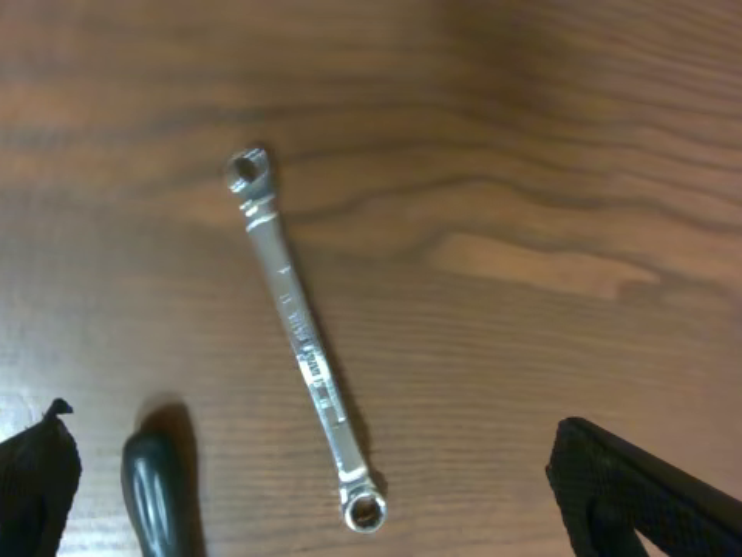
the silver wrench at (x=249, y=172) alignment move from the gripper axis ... Left: 0.025 metres and up: 0.026 metres
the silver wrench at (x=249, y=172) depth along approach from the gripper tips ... 0.127 metres
